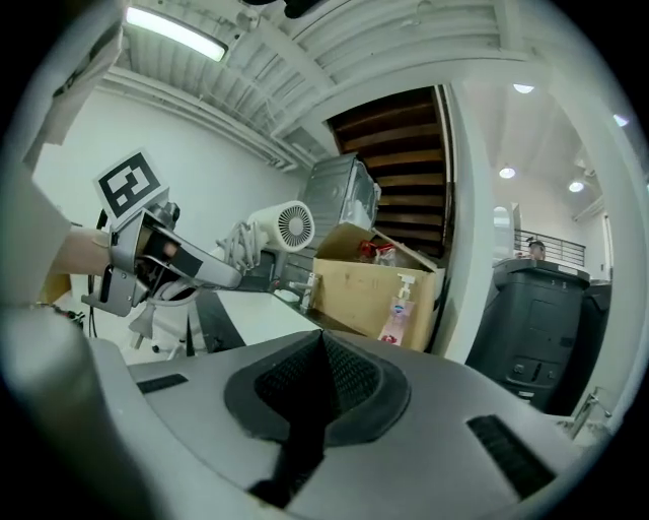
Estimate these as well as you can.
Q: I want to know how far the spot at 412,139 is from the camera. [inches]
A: 47.1 in.
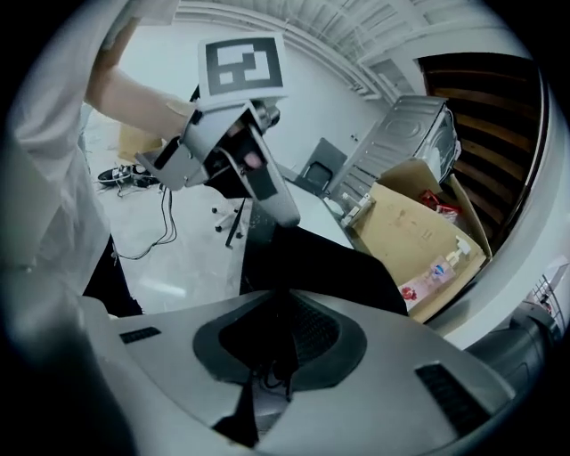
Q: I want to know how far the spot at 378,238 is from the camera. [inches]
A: 18.7 in.
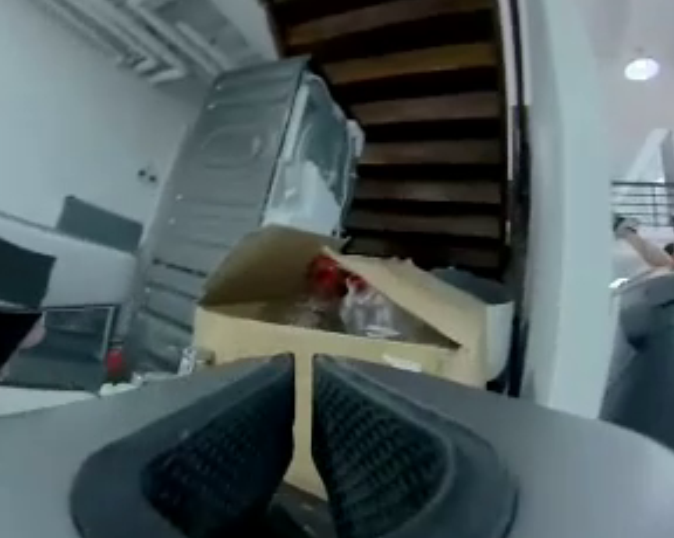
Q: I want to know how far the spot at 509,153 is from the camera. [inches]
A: 66.8 in.
